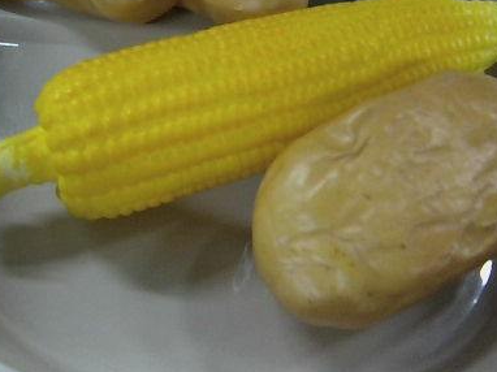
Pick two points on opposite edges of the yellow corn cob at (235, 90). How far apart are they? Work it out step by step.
Physical size ≈ 4.7 cm
Edges: (216, 26), (259, 171)
Size in pixels = sqrt((259 - 216)^2 + (171 - 26)^2) = 151 px
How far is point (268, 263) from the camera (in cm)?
15.9
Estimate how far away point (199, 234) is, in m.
0.203
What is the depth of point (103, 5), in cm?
22.4
